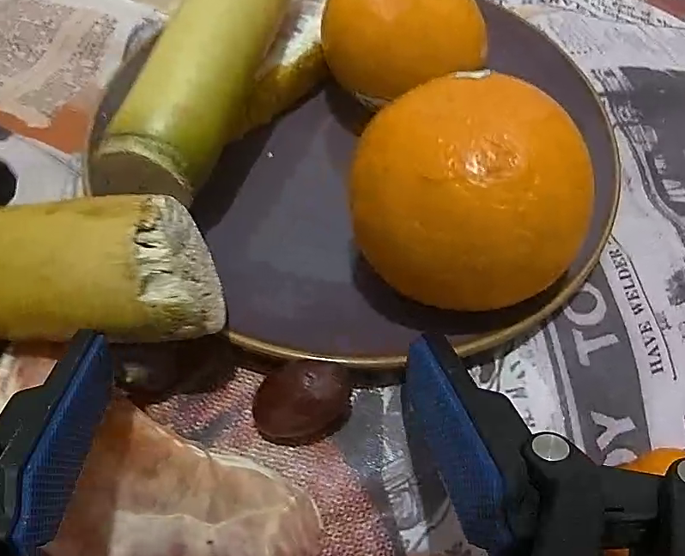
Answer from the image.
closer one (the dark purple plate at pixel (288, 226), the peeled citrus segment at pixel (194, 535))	the peeled citrus segment
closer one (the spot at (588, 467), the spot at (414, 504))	the spot at (588, 467)
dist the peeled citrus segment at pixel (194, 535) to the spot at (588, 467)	3.2 inches
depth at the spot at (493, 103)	4.8 inches
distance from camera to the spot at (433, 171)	4.6 inches
